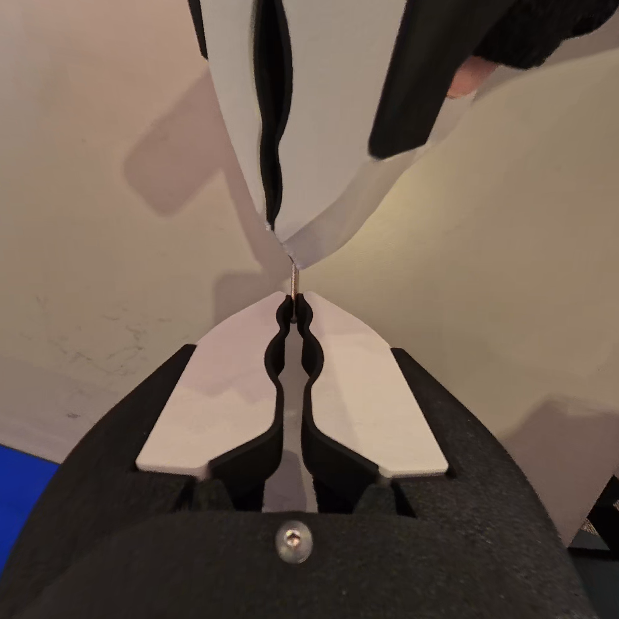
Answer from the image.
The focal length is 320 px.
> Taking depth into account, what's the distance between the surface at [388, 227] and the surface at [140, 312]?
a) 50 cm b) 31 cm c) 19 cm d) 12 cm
c)
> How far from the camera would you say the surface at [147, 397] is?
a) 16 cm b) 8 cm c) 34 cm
b)
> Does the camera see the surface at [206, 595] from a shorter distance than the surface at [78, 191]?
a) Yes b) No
a)
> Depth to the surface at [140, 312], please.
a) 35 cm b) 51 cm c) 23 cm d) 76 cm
c)
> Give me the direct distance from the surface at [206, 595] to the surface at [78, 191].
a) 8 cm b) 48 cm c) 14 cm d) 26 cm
d)
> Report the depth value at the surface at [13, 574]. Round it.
5 cm
